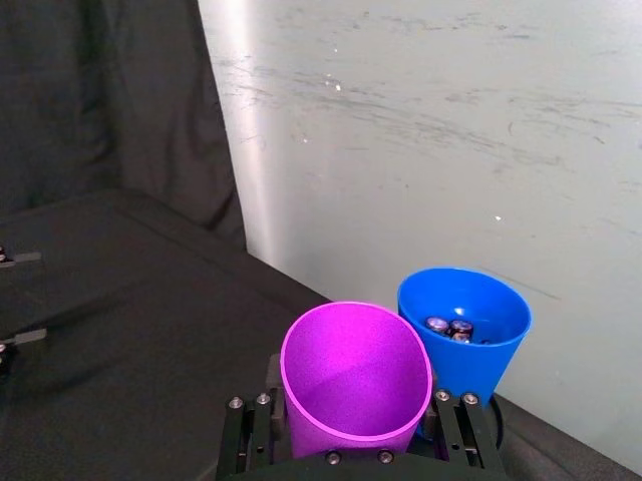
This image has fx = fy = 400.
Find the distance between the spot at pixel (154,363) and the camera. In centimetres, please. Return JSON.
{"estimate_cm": 39}

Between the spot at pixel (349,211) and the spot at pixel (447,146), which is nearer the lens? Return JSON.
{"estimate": "spot at pixel (447,146)"}

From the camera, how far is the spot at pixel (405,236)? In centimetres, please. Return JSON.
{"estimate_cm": 71}

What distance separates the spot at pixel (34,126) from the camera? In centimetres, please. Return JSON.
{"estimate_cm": 64}

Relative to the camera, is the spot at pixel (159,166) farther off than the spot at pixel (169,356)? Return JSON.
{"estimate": true}

